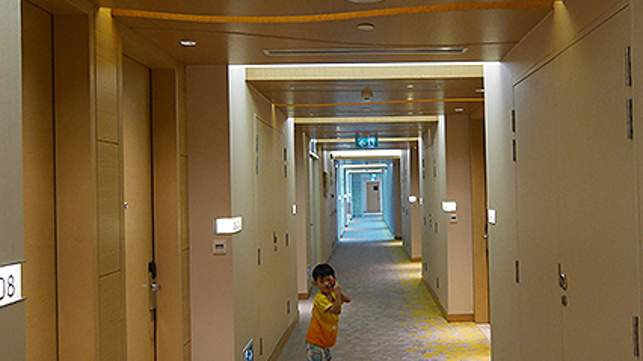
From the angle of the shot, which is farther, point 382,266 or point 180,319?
point 382,266

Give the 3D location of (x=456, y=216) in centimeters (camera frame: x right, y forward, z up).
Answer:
(182, 961, -49)

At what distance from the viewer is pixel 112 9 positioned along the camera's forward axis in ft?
13.6

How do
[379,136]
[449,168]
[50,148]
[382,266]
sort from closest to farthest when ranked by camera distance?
[50,148], [449,168], [379,136], [382,266]

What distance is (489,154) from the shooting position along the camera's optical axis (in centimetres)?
608

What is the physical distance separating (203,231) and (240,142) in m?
0.91

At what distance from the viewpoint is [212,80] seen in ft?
19.0

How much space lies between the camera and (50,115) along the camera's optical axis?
150 inches

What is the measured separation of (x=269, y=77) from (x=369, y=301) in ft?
20.8

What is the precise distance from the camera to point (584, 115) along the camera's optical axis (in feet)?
11.0

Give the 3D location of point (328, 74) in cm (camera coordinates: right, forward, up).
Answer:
(7, 650, 93)

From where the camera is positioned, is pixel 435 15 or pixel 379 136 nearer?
pixel 435 15

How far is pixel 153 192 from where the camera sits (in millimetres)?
5474

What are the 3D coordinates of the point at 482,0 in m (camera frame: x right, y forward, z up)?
(0.84, 3.74, 0.94)

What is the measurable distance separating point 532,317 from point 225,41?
269 centimetres

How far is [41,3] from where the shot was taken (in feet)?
11.9

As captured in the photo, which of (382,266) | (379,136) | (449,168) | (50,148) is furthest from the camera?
(382,266)

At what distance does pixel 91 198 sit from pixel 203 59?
6.50 feet

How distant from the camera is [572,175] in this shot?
3570 millimetres

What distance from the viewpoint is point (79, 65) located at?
3842 mm

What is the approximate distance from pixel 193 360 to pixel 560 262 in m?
3.12

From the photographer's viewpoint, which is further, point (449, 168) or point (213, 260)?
point (449, 168)

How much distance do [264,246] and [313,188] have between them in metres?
7.88
